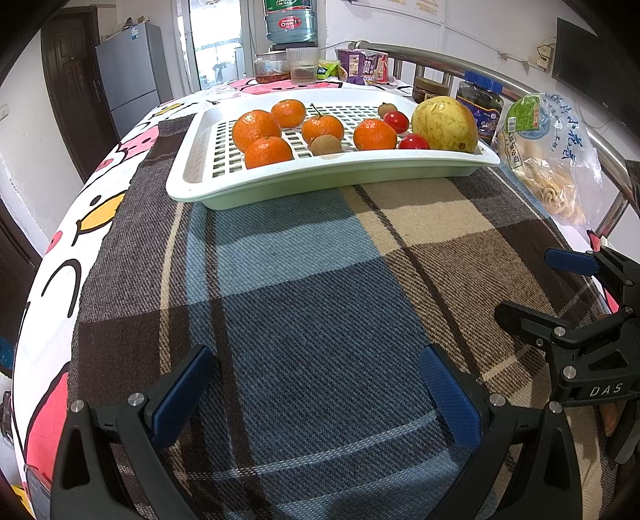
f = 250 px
- Need depth of the large yellow-green pear seen at (444, 124) from the camera.
- 168 mm.
- Where along the depth axis is the cup seen at (303, 64), counting from the camera?
- 450 mm.
- Quick one: depth of the plaid cloth seen at (300, 280)?
- 135 mm.
- The surface at (266, 127) or the surface at (164, 287), which one's closer?
- The surface at (164, 287).
- am i right that the white slotted tray seen at (331, 180) is further from camera than the surface at (194, 335)
- Yes.
